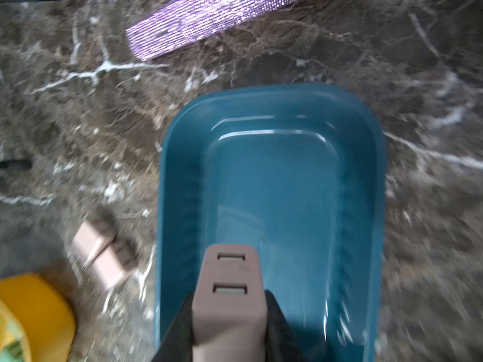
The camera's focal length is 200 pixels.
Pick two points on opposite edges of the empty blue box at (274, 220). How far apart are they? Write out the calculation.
Physical size ~ 17.0 cm
Edges: (157, 216), (383, 225)
Apparent size = sqrt((383 - 157)**2 + (225 - 216)**2) = 226 px
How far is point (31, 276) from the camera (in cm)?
31.5
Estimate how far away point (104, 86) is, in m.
0.288
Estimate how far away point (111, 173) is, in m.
0.286
